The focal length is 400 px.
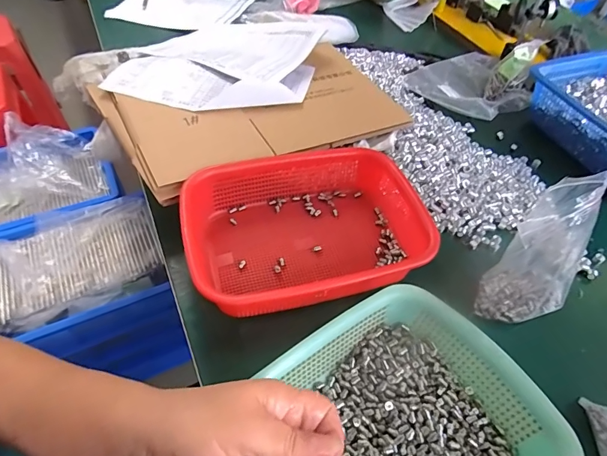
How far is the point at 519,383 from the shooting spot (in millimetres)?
370

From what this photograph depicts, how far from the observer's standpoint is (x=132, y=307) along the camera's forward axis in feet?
2.777

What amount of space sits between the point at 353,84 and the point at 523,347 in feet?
1.632

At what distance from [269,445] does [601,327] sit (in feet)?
1.541

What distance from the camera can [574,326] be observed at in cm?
49.8

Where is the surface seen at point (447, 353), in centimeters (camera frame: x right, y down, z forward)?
(15.0, 13.1, 41.8)

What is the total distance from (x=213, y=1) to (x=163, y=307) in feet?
2.542

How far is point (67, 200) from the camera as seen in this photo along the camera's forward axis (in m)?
0.993

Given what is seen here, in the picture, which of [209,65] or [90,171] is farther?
[90,171]

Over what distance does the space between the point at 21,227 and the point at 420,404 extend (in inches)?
37.75

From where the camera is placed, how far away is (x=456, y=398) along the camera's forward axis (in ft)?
1.303

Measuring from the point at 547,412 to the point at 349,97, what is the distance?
529 mm

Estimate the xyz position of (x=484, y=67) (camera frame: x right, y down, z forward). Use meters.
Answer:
(0.380, -0.336, 0.840)

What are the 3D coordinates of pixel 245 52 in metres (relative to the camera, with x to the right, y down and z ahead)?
(-0.106, -0.319, 0.730)

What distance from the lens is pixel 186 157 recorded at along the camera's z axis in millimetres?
591

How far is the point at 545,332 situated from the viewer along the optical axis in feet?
1.610

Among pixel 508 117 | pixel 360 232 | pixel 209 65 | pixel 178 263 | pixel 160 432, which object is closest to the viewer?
pixel 160 432

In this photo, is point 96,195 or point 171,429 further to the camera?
point 96,195

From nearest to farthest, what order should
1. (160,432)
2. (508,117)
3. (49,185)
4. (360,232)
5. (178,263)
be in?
(160,432)
(178,263)
(360,232)
(508,117)
(49,185)

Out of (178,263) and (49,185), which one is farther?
(49,185)

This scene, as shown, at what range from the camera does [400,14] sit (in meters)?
0.999

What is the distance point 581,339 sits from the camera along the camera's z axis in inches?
19.19

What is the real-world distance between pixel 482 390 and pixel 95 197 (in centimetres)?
93.8
